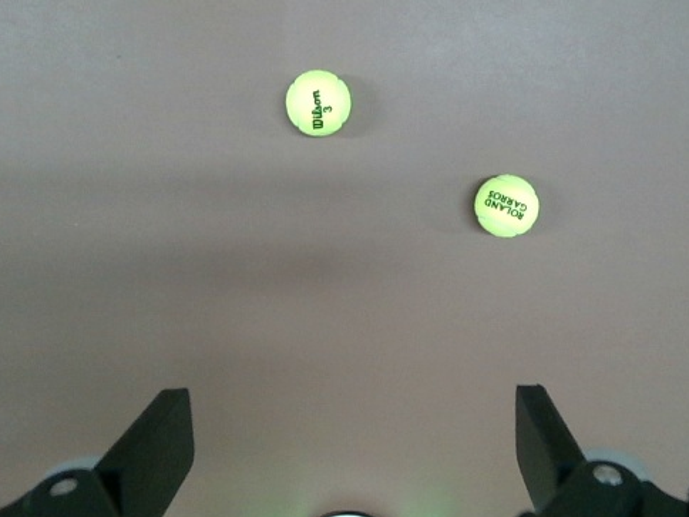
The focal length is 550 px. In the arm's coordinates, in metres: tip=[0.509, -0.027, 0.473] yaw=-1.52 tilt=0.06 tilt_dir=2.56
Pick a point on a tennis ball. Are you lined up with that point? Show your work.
Tennis ball: at (319, 101)
Going straight down, the gripper lands at: (392, 179)
Error right in the image ≈ -0.071 m
Error up in the image ≈ 0.088 m
Image right, in the arm's axes = (cos(yaw), sin(yaw)) = (cos(-1.52), sin(-1.52)) = (0.051, -0.999)
Image up, in the arm's axes = (-sin(yaw), cos(yaw)) = (0.999, 0.051)
Move = error right × image right + error up × image up = -0.071 × (0.051, -0.999) + 0.088 × (0.999, 0.051) = (0.084, 0.075) m
Target = tip + move = (0.509, -0.027) + (0.084, 0.075) = (0.593, 0.048) m
Distance to move = √(0.084² + 0.075²) = 0.113 m
Lined up (within 0.02 m)? 0.113 ≥ 0.02, so no
